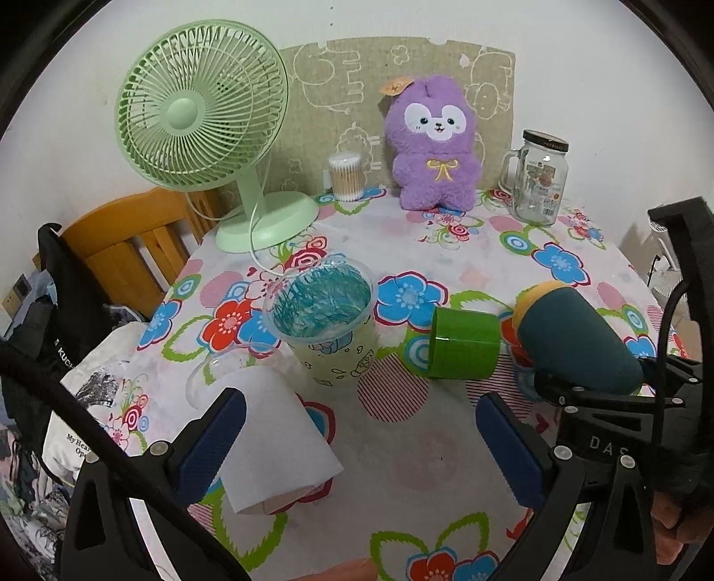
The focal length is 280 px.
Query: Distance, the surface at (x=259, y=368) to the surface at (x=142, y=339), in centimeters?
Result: ~24.0 cm
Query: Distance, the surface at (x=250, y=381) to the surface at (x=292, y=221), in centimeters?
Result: ~28.9 cm
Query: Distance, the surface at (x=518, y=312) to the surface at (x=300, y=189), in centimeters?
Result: ~43.6 cm
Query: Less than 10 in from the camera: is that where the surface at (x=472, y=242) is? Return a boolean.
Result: False
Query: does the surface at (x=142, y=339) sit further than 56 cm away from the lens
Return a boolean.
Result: False
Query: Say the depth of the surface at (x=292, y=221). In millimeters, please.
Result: Its depth is about 375 mm.
